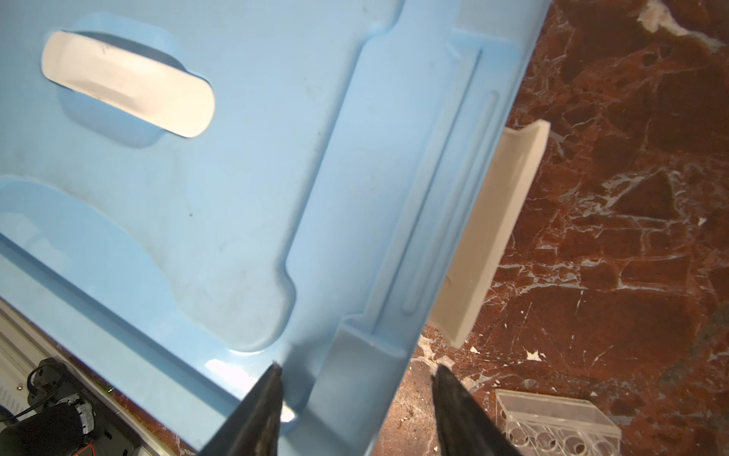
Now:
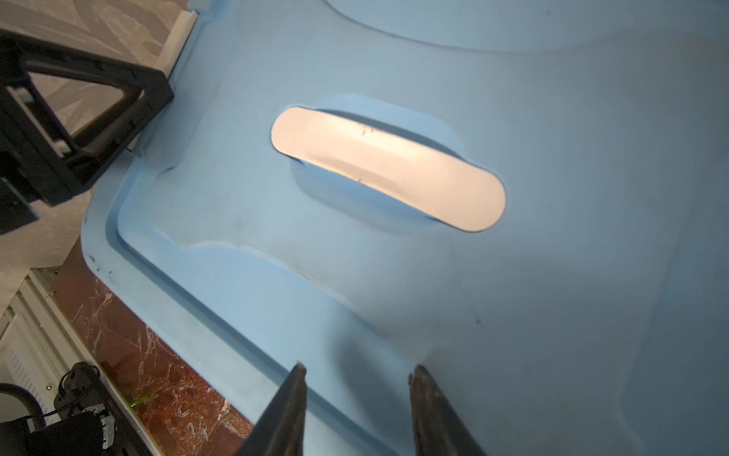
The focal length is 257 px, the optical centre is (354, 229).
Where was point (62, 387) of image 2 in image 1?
[31, 384]
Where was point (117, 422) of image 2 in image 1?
[94, 408]
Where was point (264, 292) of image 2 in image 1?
[150, 244]
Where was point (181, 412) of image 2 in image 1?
hidden
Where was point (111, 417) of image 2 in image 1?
[87, 405]
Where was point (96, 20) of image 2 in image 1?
out of view
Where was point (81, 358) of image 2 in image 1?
[47, 355]
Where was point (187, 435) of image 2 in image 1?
hidden
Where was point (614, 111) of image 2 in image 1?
out of view
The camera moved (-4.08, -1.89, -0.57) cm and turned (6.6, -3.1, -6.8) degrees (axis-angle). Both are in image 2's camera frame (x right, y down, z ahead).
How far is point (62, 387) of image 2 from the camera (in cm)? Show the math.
Same point in image 1: (31, 384)
Lens distortion: small, but non-square pixels can throw off triangulation
Depth by eye ≈ 37.1 cm
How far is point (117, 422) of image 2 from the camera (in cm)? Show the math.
Same point in image 1: (94, 408)
Lens distortion: small, but non-square pixels can throw off triangulation
Depth by eye ≈ 34.3 cm
